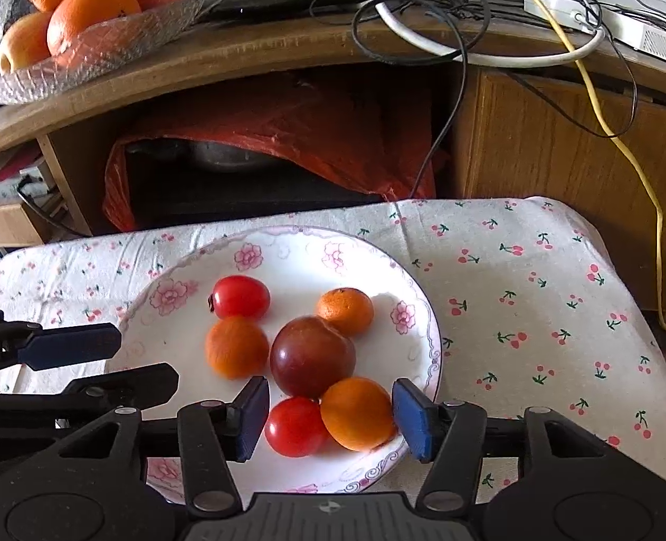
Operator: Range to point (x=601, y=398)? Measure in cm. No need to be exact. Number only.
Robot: 18
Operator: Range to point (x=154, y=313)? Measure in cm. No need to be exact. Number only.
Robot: 23
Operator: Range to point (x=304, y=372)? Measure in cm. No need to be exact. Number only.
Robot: 18
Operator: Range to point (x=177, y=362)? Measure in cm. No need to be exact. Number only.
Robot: 22
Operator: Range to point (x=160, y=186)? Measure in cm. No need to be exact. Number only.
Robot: 41
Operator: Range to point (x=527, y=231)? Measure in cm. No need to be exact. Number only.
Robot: 27
